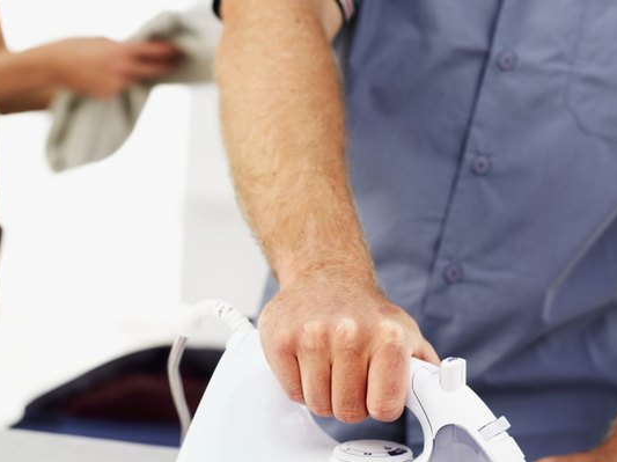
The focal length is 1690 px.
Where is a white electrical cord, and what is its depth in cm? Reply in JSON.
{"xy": [181, 344], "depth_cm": 133.2}
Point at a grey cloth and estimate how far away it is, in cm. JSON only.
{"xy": [124, 110], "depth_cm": 235.9}
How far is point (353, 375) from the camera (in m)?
1.135
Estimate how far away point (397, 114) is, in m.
1.580
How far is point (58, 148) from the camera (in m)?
2.385
